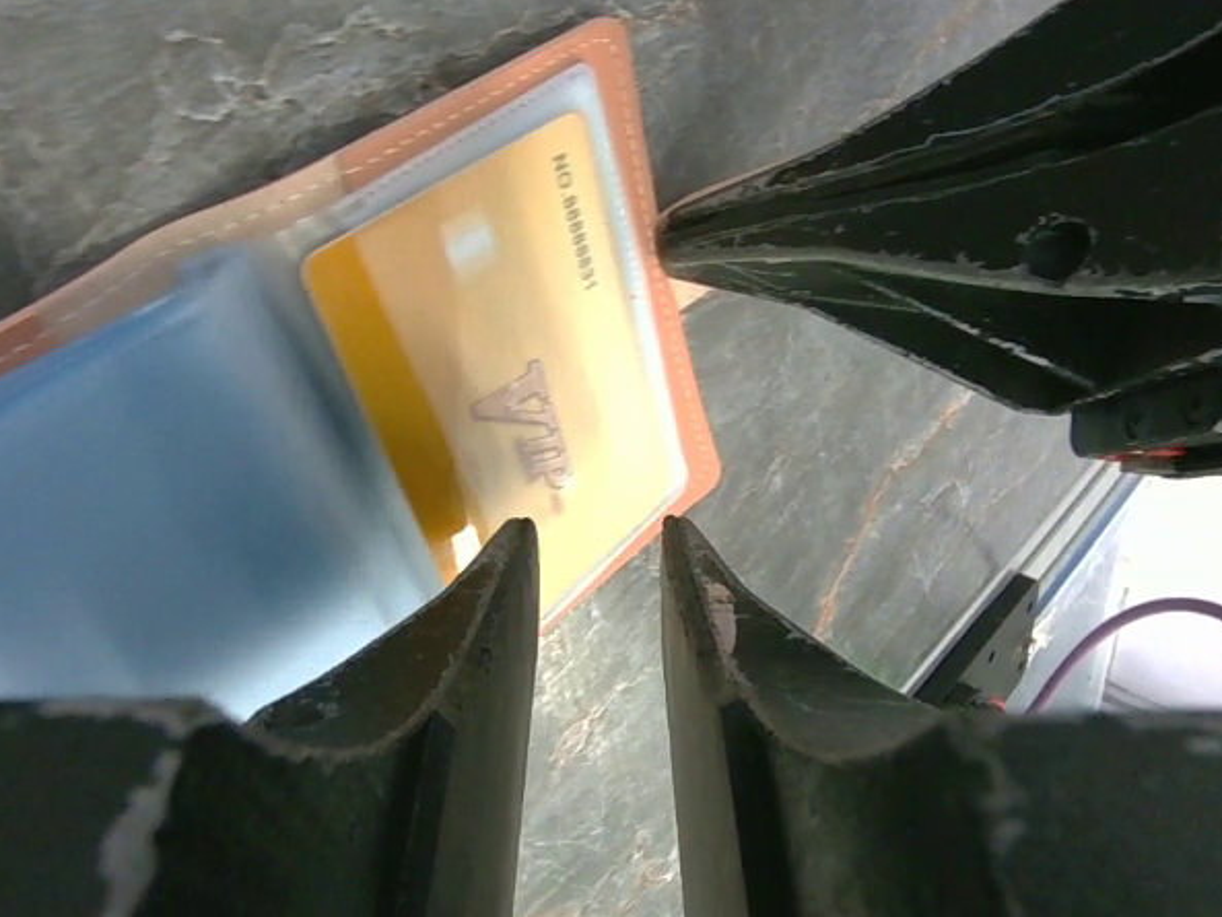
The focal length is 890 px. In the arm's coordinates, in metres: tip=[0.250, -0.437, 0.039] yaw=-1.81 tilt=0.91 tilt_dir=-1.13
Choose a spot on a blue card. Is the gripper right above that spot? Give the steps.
Blue card: pixel (29, 505)
Going straight down, the gripper lands at: (534, 507)
Offset right in the picture ≈ -0.075 m
Offset up in the picture ≈ 0.026 m
Picture right, in the arm's axes = (cos(yaw), sin(yaw)) = (cos(-1.81), sin(-1.81)) = (-0.237, -0.972)
Picture up, in the arm's axes = (-sin(yaw), cos(yaw)) = (0.972, -0.237)
Move = offset right × picture right + offset up × picture up = -0.075 × (-0.237, -0.972) + 0.026 × (0.972, -0.237) = (0.043, 0.067) m
New position = tip + move = (0.250, -0.437) + (0.043, 0.067) = (0.293, -0.370) m
Distance to move = √(0.043² + 0.067²) = 0.080 m
Lined up (within 0.02 m)? 0.080 ≥ 0.02, so no
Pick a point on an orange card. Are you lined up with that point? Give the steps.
Orange card: pixel (512, 371)
Going straight down, the gripper lands at: (534, 507)
Offset right in the picture ≈ -0.004 m
Offset up in the picture ≈ 0.026 m
Picture right, in the arm's axes = (cos(yaw), sin(yaw)) = (cos(-1.81), sin(-1.81)) = (-0.237, -0.972)
Picture up, in the arm's axes = (-sin(yaw), cos(yaw)) = (0.972, -0.237)
Move = offset right × picture right + offset up × picture up = -0.004 × (-0.237, -0.972) + 0.026 × (0.972, -0.237) = (0.026, -0.002) m
New position = tip + move = (0.250, -0.437) + (0.026, -0.002) = (0.276, -0.439) m
Distance to move = √(0.026² + (-0.002)²) = 0.026 m
Lined up (within 0.02 m)? 0.026 ≥ 0.02, so no
